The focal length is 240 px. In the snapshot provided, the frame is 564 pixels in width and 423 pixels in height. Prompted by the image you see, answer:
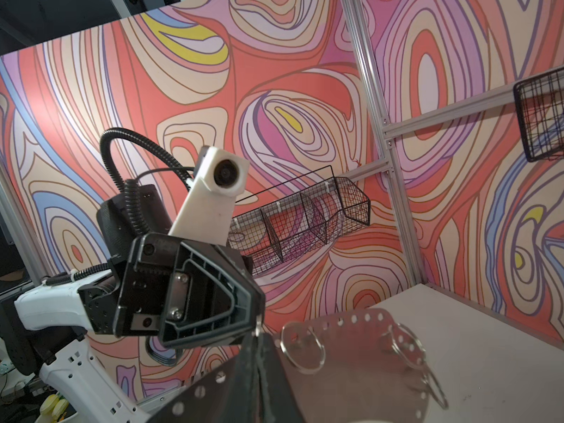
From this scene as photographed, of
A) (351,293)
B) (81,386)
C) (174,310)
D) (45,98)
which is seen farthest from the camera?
(351,293)

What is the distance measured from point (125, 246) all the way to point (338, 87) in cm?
72.1

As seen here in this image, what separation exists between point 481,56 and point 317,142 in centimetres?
36.9

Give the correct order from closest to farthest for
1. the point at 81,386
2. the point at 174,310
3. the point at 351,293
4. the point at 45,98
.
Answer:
the point at 174,310 → the point at 81,386 → the point at 45,98 → the point at 351,293

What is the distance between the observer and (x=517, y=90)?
0.306 metres

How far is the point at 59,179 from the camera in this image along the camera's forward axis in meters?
0.561

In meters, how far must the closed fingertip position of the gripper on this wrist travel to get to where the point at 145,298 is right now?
0.110

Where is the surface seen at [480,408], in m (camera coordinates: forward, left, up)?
(0.440, -0.330, -0.310)

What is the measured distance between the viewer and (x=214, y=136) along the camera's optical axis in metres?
0.653

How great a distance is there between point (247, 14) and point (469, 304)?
94.7 cm

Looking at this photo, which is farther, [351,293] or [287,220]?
[351,293]

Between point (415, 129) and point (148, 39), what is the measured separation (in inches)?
28.76

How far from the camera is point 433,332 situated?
61.1 cm

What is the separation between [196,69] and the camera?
24.74 inches

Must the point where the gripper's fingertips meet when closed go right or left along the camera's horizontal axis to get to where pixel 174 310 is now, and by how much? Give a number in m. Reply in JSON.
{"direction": "left", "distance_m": 0.059}

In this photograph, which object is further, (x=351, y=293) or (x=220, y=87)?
(x=351, y=293)

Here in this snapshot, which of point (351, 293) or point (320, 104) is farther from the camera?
point (351, 293)

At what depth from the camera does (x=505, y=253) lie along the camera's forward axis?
581mm

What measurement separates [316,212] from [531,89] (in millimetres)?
480

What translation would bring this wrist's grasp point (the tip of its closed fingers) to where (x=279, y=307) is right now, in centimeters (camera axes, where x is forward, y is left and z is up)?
(65.2, 0.0, -23.1)

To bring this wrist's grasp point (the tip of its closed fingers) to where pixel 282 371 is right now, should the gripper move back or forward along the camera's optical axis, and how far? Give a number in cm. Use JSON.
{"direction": "back", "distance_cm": 2.1}

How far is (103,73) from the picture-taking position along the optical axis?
22.45 inches

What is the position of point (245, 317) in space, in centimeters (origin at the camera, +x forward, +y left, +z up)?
(11.4, 1.9, -4.9)

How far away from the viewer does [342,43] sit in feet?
2.388

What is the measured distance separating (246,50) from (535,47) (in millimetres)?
583

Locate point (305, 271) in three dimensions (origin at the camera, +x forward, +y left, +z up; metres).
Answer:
(0.757, -0.067, -0.178)

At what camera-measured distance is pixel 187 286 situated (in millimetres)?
156
